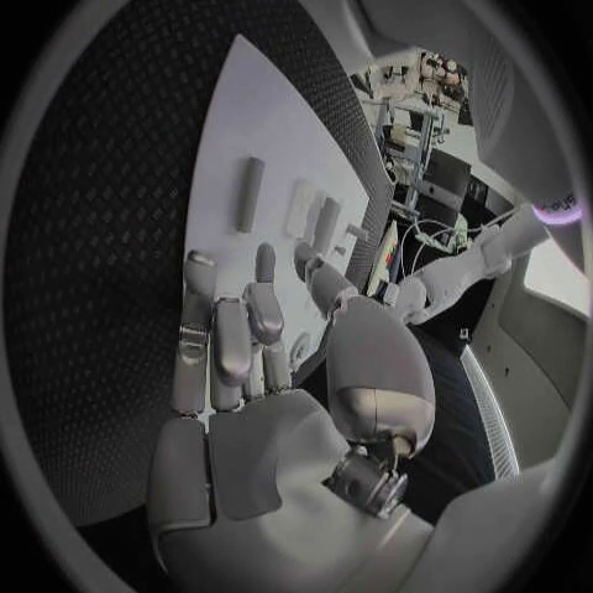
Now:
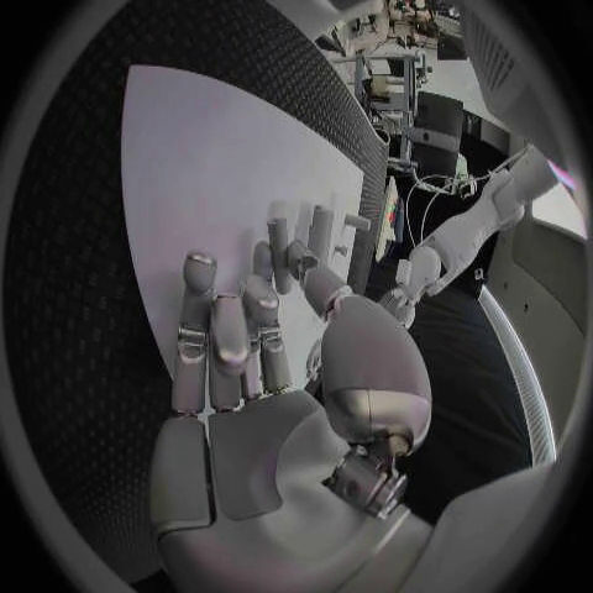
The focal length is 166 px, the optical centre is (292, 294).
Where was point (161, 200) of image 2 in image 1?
[228, 129]
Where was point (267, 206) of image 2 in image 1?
[293, 179]
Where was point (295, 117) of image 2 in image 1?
[325, 127]
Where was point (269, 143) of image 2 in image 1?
[304, 136]
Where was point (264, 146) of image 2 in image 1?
[301, 135]
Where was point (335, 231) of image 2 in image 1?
[337, 233]
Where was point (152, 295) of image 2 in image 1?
[197, 191]
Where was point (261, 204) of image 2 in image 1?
[289, 175]
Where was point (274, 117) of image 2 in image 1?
[311, 119]
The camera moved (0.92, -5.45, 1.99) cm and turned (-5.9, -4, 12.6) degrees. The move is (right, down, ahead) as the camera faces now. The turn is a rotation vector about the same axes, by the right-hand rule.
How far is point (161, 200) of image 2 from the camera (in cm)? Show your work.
Same point in image 1: (228, 129)
Lens distortion: too large to triangulate
Depth ≈ 6.8 cm
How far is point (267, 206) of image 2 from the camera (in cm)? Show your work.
Same point in image 1: (293, 179)
Lens distortion: too large to triangulate
Depth ≈ 13.1 cm
